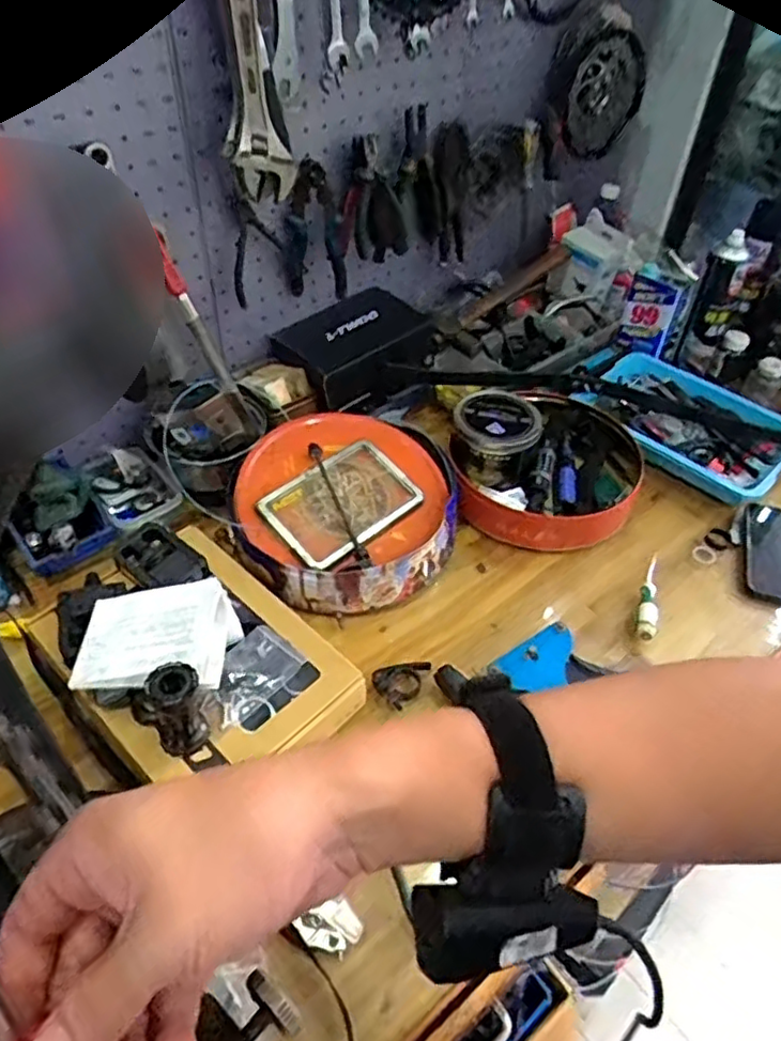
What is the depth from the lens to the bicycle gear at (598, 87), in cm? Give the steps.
Edges: (630, 31), (579, 160)
Real size across the view ≈ 21.3 cm
Apparent size = √((630 − 579)² + (160 − 31)²) = 139 px
Focal length ≈ 690 px
Distance = focal length × real size ÷ apparent size = 690 × 21.3 ÷ 139 = 105.7 cm
